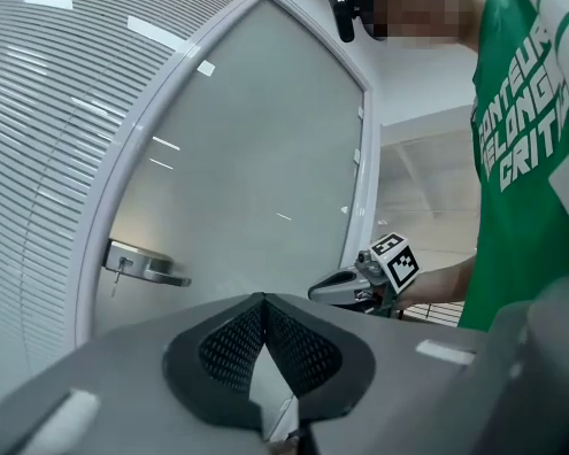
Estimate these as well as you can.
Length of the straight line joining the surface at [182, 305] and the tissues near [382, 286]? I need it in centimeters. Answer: I can't find the tissues in this picture.
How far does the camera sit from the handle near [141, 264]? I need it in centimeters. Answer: About 33.7 cm.
